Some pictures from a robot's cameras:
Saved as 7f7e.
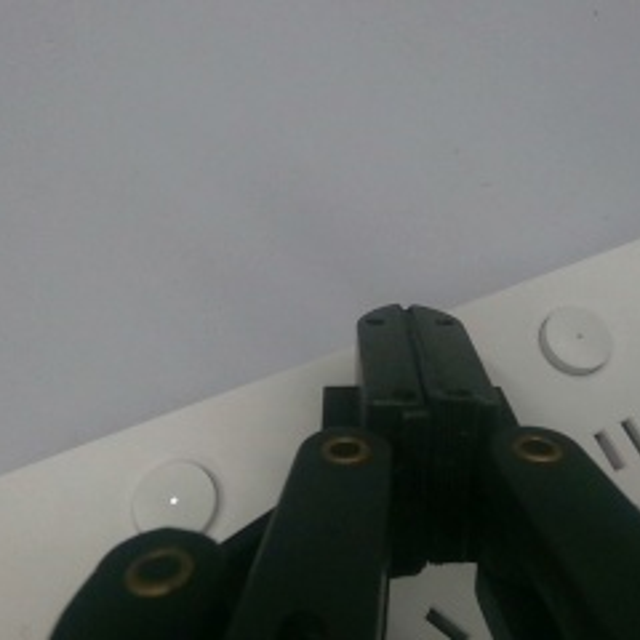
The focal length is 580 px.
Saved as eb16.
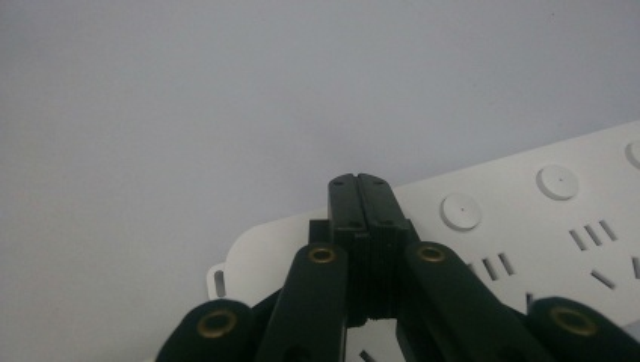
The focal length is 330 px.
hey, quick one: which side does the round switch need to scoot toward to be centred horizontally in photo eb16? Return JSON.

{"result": "left"}

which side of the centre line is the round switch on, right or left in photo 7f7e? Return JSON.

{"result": "left"}

